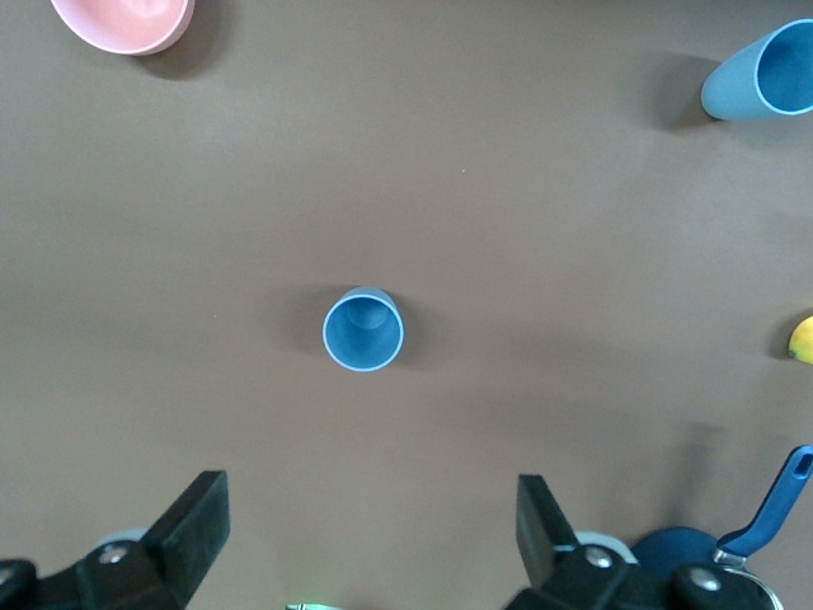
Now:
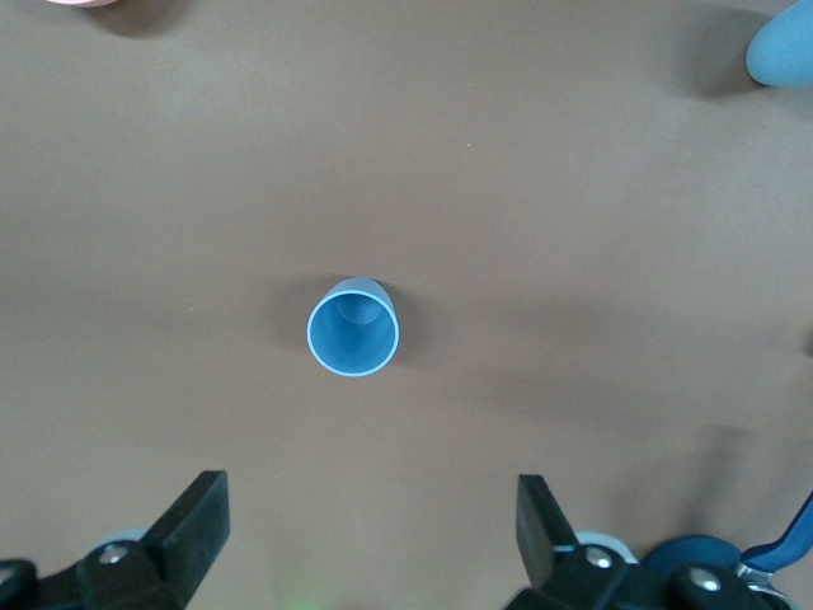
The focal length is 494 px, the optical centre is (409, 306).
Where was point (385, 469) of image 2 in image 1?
[389, 465]
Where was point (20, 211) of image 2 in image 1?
[67, 229]
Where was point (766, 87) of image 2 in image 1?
[720, 120]
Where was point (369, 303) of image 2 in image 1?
[376, 308]
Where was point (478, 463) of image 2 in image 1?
[475, 458]
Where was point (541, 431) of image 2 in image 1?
[533, 428]
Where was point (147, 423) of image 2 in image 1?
[172, 422]
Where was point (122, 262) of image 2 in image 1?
[155, 274]
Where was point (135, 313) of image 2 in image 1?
[164, 319]
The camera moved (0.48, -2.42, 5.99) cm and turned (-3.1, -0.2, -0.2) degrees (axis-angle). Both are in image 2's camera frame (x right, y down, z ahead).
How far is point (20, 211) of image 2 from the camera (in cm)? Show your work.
In image 1: (67, 229)
Lens distortion: small
Corrected for the turn = (67, 229) rotated by (3.1, 0.2, 0.2) degrees = (66, 200)
Parallax in x = 66 − 20 = 46 px
Pixels from centre = 66 − 409 = -343 px
Depth = (focal length × move right − pixels from centre × move ahead) / parallax = (494 × 0.48 − (-343) × 5.99) / 46 = (237.12 − (-2054.57)) / 46 = 2291.69 / 46 = 49.8 cm
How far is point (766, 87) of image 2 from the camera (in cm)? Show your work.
In image 1: (720, 120)
Lens distortion: small
Corrected for the turn = (720, 120) rotated by (3.1, 0.2, 0.2) degrees = (730, 89)
Parallax in x = 730 − 766 = -36 px
Pixels from centre = 730 − 409 = 321 px
Depth = (focal length × move right − pixels from centre × move ahead) / parallax = (494 × 0.48 − 321 × 5.99) / (-36) = (237.12 − 1922.79) / (-36) = -1685.67 / (-36) = 46.8 cm
